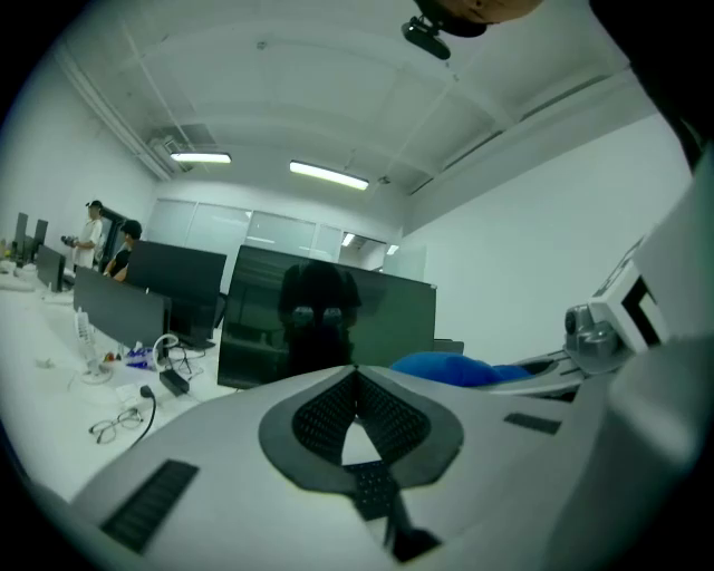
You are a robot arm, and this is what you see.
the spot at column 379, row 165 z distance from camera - 270.3 cm
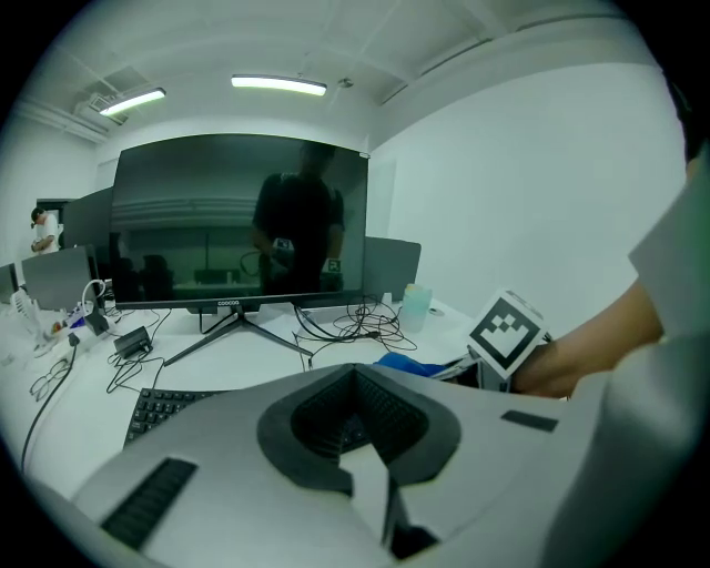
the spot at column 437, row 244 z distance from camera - 144.1 cm
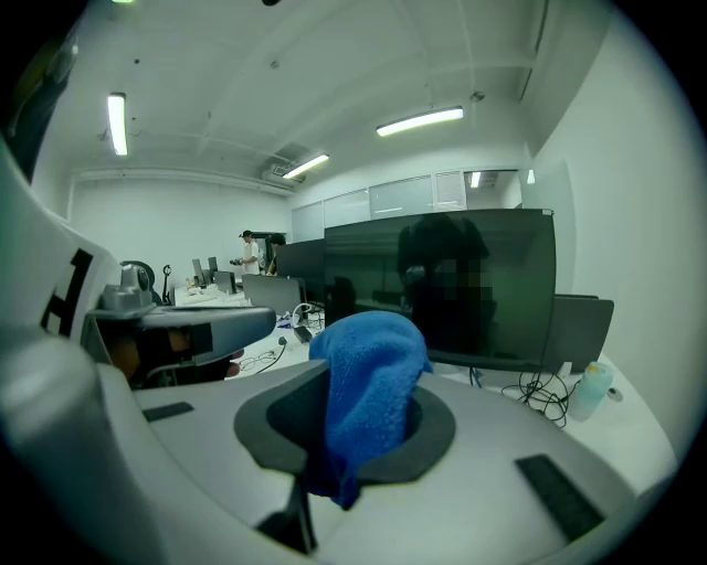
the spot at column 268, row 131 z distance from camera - 227.7 cm
